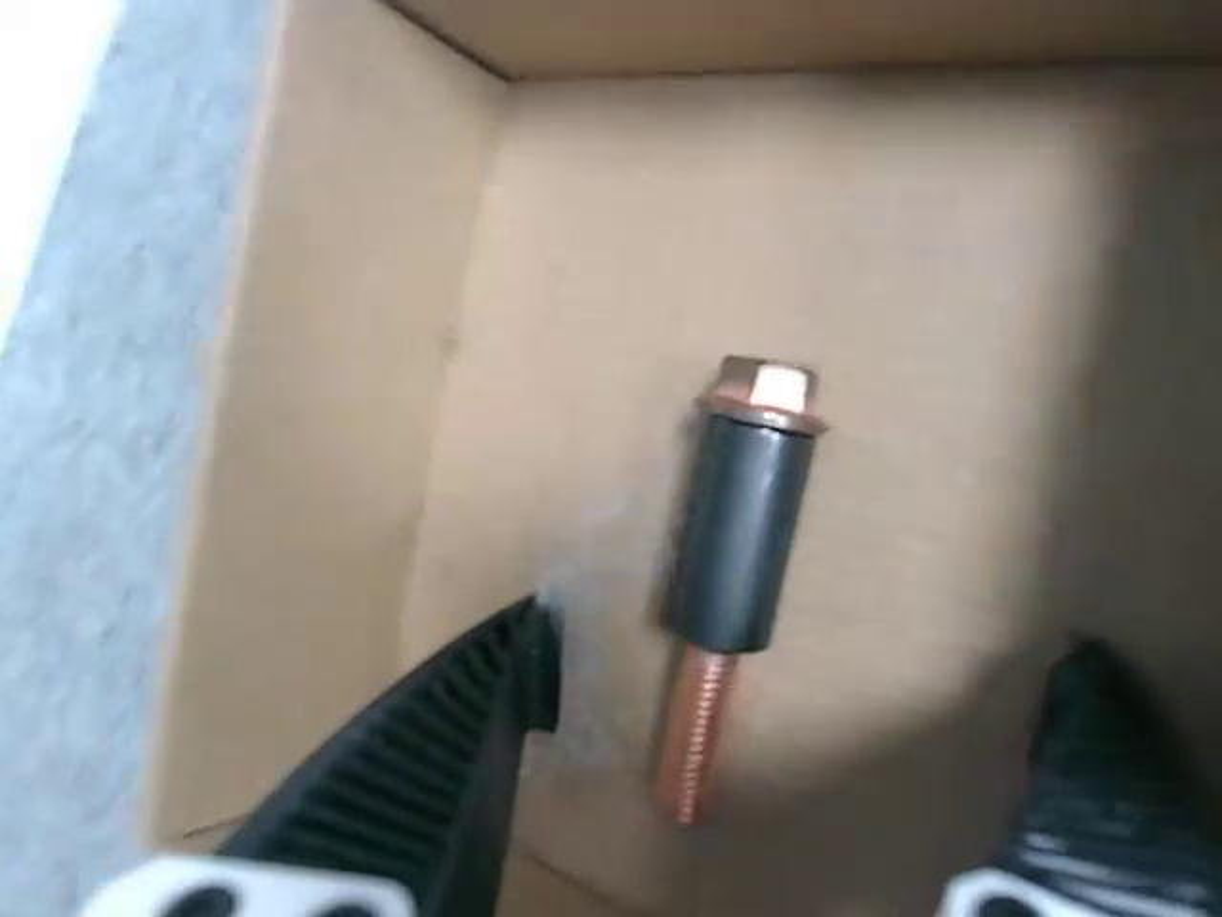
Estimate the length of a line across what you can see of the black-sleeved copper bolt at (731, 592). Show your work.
Physical span ≈ 7.6 cm
Edge pixels: (692, 821), (772, 364)
Span in the image = √((772 − 692)² + (821 − 364)²) = 464 px
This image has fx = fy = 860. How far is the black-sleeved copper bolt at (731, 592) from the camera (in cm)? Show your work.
Distance = focal length × physical span / span in the image = 860 × 7.6 / 464 = 14.1 cm
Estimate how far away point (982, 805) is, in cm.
12.5
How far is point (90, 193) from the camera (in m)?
0.271
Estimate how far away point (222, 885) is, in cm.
7.1
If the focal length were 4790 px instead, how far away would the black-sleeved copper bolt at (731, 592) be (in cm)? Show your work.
Distance = focal length × physical span / span in the image = 4790 × 7.6 / 464 = 78.5 cm
